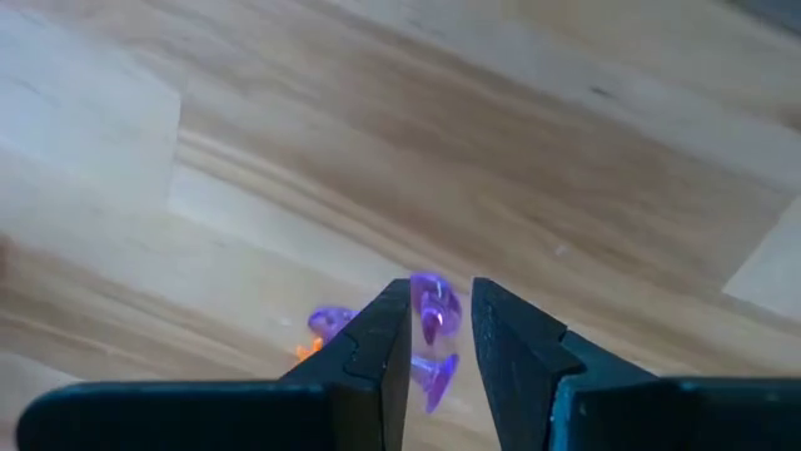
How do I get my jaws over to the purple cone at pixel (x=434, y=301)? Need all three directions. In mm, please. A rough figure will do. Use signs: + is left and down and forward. [2, 14, 20]
